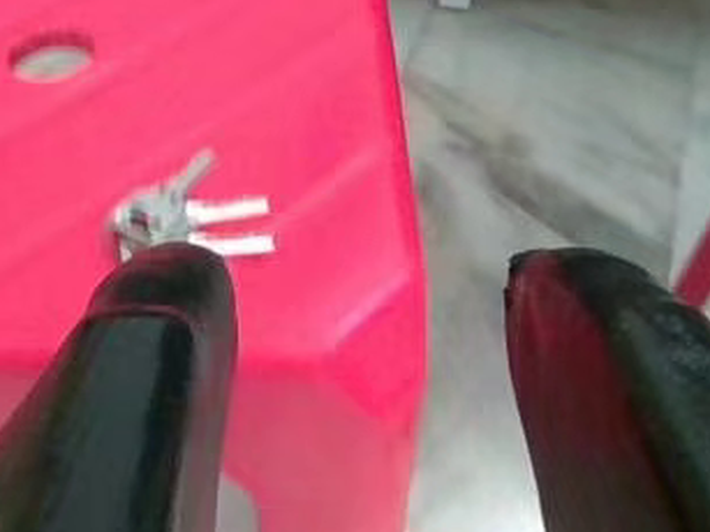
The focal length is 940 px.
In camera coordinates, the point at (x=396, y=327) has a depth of 0.282 m.
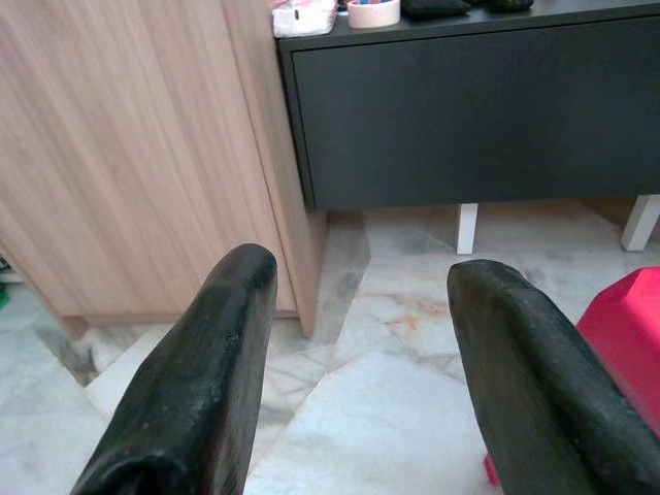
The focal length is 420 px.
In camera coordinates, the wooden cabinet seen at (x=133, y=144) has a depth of 0.651 m.
